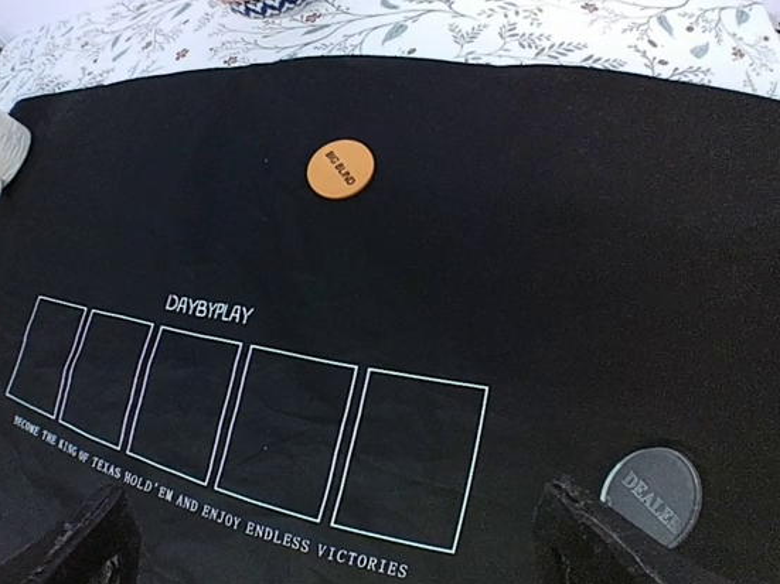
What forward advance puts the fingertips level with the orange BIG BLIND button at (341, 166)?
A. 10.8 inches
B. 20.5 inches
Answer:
A
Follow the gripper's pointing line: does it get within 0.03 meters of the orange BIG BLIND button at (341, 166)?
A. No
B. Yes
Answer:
B
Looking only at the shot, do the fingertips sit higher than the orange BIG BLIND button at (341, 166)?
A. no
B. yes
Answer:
A
